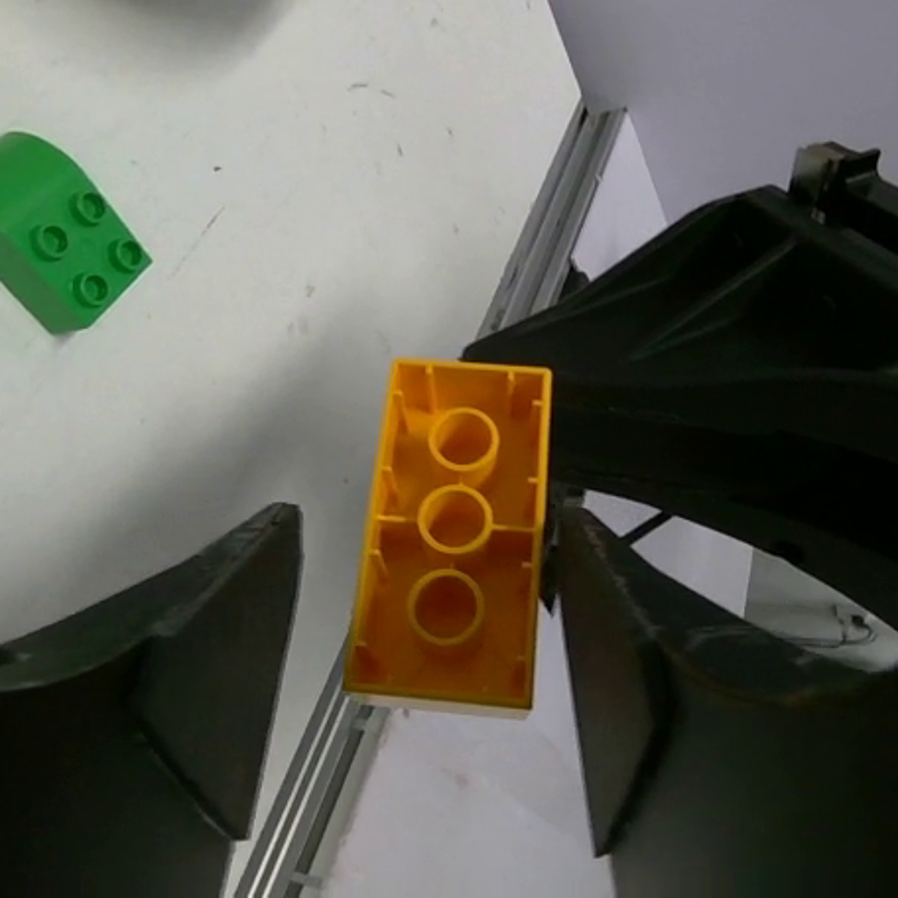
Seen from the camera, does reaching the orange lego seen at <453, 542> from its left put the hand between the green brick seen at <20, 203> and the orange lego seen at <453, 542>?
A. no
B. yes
B
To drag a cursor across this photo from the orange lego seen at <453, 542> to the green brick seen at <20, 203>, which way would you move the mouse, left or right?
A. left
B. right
A
